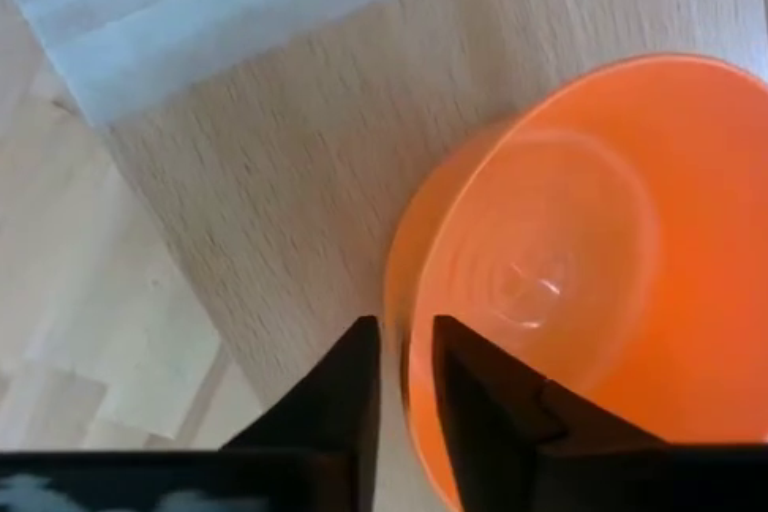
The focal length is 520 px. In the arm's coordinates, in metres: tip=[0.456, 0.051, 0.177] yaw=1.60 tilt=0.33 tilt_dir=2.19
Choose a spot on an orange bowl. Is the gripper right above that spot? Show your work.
Orange bowl: pixel (617, 228)
Spot straight below the gripper: (370, 303)
Gap right in the image ≈ 0.074 m
Gap up in the image ≈ 0.021 m
Image right, in the arm's axes = (cos(yaw), sin(yaw)) = (cos(1.60), sin(1.60)) = (-0.029, 1.000)
Image up, in the arm's axes = (-sin(yaw), cos(yaw)) = (-1.000, -0.029)
Move = gap right · image right + gap up · image up = 0.074 · (-0.029, 1.000) + 0.021 · (-1.000, -0.029) = (-0.023, 0.073) m
Goal = tip + move = (0.456, 0.051) + (-0.023, 0.073) = (0.433, 0.124) m
Length of the move = √((-0.023)² + 0.073²) = 0.077 m
Lined up (within 0.02 m)? 0.077 ≥ 0.02, so no
